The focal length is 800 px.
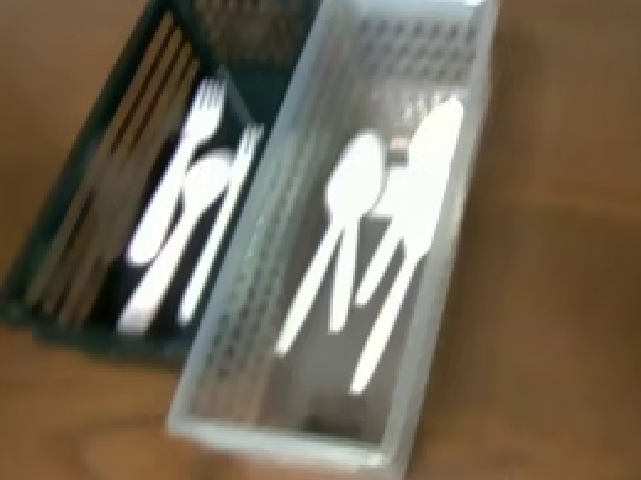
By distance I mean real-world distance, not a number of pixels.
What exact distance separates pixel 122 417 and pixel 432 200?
25.2cm

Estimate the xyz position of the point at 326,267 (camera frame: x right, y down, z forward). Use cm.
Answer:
(0.6, 1.9, 56.7)

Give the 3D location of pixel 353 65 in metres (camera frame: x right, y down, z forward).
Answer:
(0.028, -0.131, 0.623)

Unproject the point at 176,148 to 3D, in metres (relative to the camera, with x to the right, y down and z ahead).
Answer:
(-0.102, -0.067, 0.640)

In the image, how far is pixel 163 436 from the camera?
0.53 meters

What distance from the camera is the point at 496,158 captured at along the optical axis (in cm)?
58.5

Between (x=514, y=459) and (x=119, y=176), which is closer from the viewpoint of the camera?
(x=514, y=459)

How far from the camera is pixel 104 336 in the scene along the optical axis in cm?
48.7

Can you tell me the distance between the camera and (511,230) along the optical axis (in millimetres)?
550

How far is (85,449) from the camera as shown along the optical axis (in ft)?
1.78

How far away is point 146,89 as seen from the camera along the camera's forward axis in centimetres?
61.2

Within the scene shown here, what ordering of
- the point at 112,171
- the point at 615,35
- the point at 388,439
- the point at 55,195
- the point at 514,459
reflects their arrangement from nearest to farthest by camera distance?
the point at 388,439
the point at 514,459
the point at 55,195
the point at 112,171
the point at 615,35

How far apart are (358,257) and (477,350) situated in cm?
11.1

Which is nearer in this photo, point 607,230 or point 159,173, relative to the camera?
point 607,230

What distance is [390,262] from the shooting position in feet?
1.83

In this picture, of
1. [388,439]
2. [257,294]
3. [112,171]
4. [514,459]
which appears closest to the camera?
[388,439]

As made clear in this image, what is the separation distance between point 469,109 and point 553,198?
9.1cm

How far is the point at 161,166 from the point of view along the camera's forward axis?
2.066ft

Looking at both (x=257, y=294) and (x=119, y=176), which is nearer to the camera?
(x=257, y=294)

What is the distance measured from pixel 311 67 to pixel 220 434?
0.816ft

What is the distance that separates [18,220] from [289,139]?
9.44 inches

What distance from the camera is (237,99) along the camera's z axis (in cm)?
65.7

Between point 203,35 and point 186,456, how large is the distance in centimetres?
31.6
